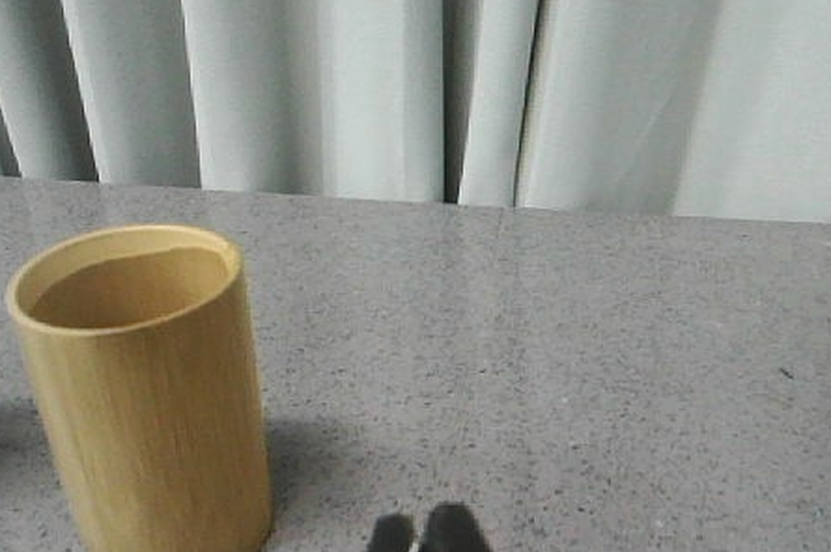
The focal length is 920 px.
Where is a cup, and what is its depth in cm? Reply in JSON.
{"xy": [118, 295], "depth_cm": 36.6}
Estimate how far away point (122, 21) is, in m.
0.666
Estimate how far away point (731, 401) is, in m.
0.475
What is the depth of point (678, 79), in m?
0.637
